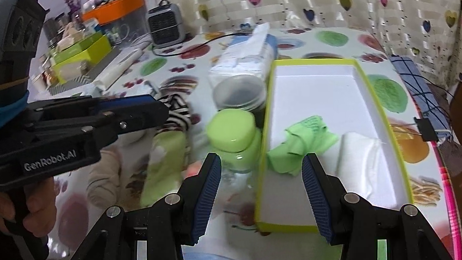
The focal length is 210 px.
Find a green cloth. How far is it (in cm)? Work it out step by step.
Pixel: (308, 135)
Edges: (271, 168), (325, 124)
Size in pixels = sqrt((325 - 271)^2 + (168 - 124)^2) = 70 px
True size: about 7.8 cm
Depth = focal length * true size / size in pixels = 210 * 7.8 / 70 = 23.4 cm
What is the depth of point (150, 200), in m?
0.190
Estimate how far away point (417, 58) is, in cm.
65.7
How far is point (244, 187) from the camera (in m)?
0.223
